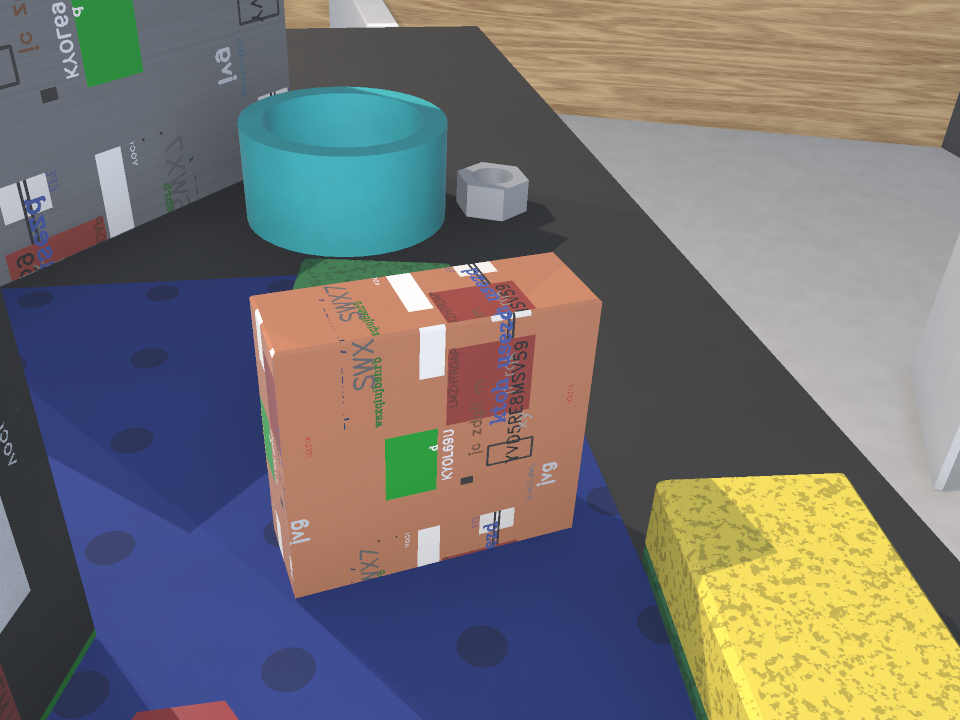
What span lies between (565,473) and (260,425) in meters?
0.111

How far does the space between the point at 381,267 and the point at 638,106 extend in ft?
8.974

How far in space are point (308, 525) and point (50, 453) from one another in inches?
4.40

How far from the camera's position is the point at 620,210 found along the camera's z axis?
0.478 m

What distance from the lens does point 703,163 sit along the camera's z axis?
2.649 m

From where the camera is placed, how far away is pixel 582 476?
11.77 inches

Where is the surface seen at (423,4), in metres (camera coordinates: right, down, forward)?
(-0.174, -1.092, 2.831)

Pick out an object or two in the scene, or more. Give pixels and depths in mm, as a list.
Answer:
- nut (489, 195): 454 mm

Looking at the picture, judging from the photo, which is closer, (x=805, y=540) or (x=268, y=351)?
(x=268, y=351)

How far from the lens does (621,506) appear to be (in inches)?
11.38

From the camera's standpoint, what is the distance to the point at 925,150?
2824 mm

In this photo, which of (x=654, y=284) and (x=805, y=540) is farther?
(x=654, y=284)

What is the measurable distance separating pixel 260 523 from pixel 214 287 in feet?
0.487

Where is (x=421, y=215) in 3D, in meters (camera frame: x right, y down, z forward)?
(-0.027, -0.067, 0.430)

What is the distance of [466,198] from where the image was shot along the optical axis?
45.9 cm

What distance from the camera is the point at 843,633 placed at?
0.687ft

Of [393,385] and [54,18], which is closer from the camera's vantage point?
[393,385]

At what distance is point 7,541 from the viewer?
192 mm
